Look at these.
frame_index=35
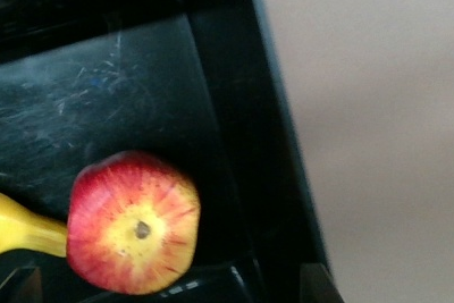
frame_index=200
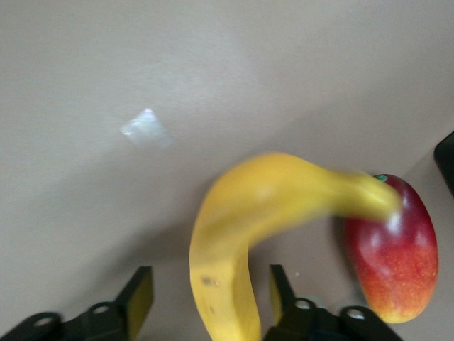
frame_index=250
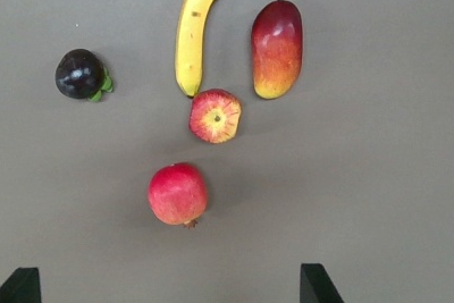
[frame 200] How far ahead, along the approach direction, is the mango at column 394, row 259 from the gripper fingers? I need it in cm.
2.6cm

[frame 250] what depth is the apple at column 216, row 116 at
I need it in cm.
53.3cm

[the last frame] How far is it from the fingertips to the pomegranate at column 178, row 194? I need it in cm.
39.1cm

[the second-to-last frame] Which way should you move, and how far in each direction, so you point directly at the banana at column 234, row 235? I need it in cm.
right by 1.3cm; up by 3.0cm

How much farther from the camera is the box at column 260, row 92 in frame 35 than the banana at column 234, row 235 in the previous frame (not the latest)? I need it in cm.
3.8cm

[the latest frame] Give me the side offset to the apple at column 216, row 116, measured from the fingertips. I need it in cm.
right by 2.8cm

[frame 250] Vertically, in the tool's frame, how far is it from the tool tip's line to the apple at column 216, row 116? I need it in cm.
up by 2.1cm

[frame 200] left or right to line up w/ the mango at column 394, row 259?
right

